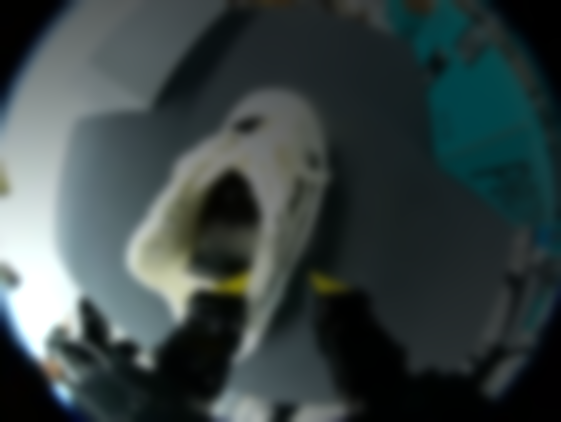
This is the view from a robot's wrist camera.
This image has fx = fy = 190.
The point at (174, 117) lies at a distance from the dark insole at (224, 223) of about 174 mm.
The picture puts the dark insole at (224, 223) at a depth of 115 mm.
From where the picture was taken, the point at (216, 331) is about 61 mm away.
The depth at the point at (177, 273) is 104 mm.
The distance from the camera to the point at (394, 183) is 172 mm.
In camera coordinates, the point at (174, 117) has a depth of 186 mm.
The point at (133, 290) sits 180 mm from the camera.
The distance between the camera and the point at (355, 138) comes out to 176 mm.
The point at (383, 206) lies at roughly 172 mm from the camera.
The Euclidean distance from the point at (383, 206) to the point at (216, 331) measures 181 mm.
